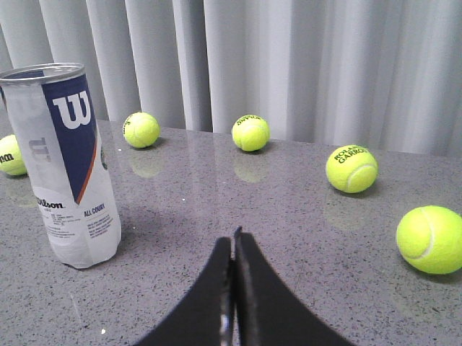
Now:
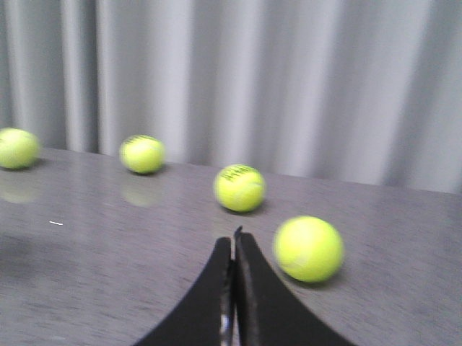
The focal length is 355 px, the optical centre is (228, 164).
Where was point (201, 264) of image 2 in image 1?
[315, 245]
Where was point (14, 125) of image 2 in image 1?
[137, 107]
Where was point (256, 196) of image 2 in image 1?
[369, 177]
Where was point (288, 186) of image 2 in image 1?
[404, 165]
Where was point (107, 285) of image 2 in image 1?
hidden
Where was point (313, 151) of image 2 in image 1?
[435, 126]
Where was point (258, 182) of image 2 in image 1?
[370, 163]
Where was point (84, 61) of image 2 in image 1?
[195, 45]
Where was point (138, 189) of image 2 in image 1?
[248, 168]
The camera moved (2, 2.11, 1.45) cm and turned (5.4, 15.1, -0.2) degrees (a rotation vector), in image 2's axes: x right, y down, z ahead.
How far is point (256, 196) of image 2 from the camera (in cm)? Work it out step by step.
Same point in image 1: (369, 177)
Lens distortion: small
Without the rotation = (369, 177) rotated by (-5.4, -15.1, 0.2) degrees = (269, 209)
Disparity in x = 269 - 256 = 13 px
Pixels from centre = 269 - 228 = 41 px
Depth = (focal length × move right - pixels from centre × move ahead) / disparity = (355 × 2 - 41 × 1.45) / 13 = (710 - 59.45) / 13 = 650.55 / 13 = 50.0 cm
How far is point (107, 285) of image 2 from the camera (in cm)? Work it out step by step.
Same point in image 1: hidden, so can't triangulate
Depth by eye ≈ 35.3 cm
